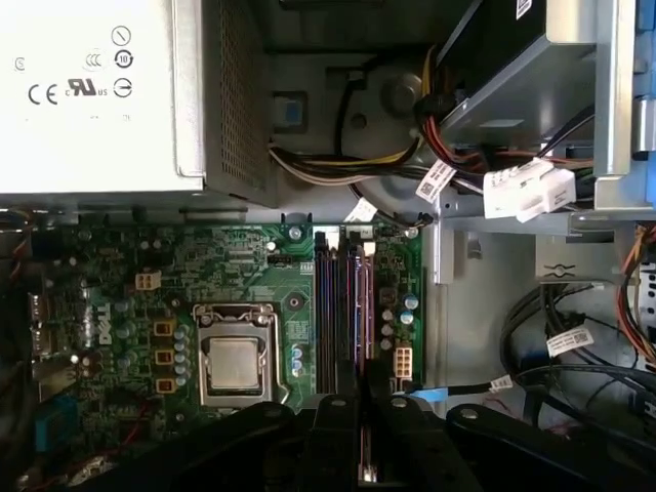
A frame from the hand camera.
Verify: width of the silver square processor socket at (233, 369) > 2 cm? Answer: Yes
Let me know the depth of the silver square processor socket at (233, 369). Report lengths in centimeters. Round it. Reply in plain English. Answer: The silver square processor socket at (233, 369) has a depth from the camera of 25 cm.
